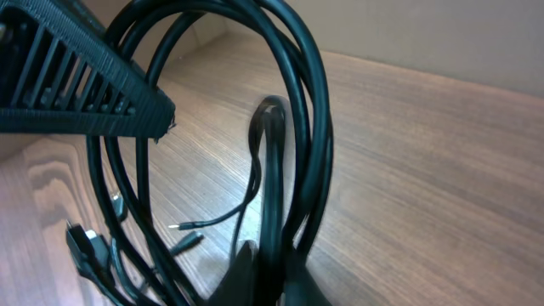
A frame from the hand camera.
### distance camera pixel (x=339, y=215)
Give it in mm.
341 mm.

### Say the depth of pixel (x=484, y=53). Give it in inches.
16.5 in.

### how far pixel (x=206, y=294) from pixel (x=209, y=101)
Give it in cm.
40.2 cm.

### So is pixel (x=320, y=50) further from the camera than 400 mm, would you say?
Yes.

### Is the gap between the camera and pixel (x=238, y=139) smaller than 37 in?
Yes.

